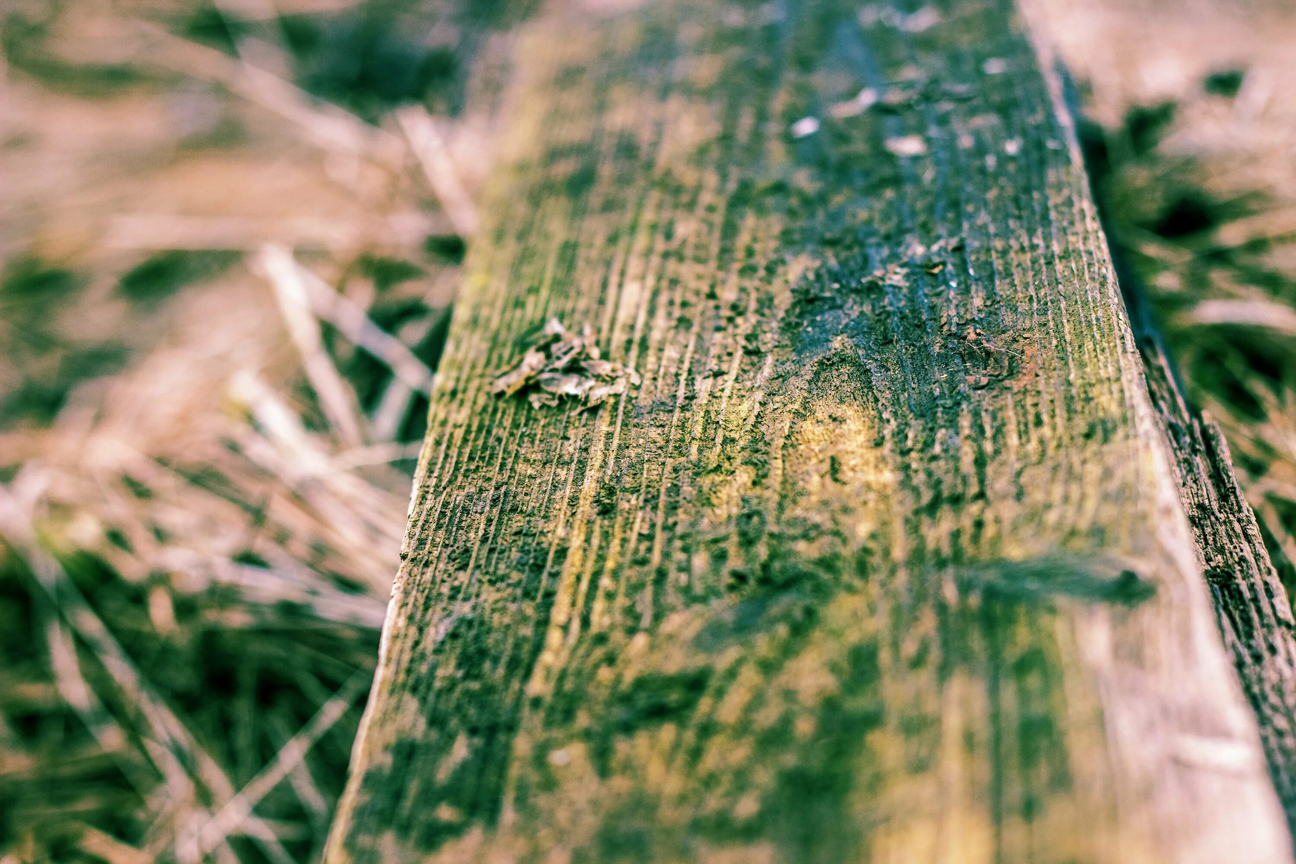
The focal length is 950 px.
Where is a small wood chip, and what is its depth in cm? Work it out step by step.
Location: (565, 370)
Endpoints: (495, 379), (633, 370)
Size in the image = √((633 − 495)² + (379 − 370)²) = 138 px
Actual size ≈ 2.8 cm
Distance from the camera = focal length × actual size ÷ size in the image = 950 × 2.8 ÷ 138 = 19.3 cm
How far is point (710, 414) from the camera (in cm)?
18.1
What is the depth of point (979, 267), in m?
0.189
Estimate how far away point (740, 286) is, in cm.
20.3
